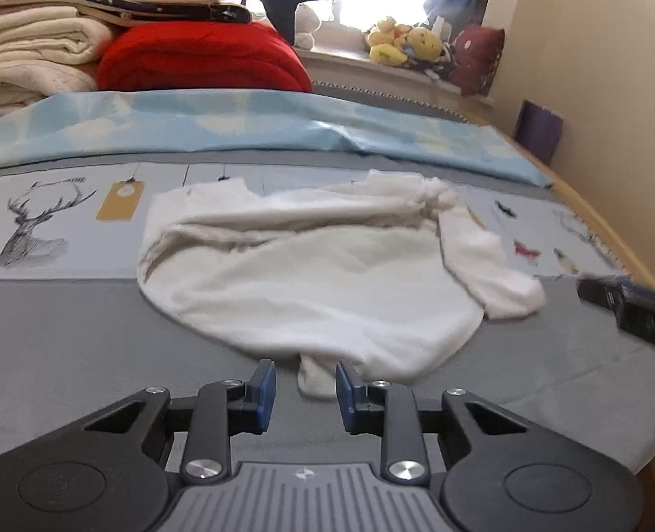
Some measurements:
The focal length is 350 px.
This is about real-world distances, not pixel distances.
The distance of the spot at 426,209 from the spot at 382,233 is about 0.12 meters.
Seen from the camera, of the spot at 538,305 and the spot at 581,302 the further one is the spot at 581,302.
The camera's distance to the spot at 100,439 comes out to 0.06 meters.
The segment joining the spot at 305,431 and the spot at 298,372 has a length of 0.06 meters.
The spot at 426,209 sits 0.55 meters from the camera.
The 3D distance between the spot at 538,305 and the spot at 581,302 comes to 0.17 meters.
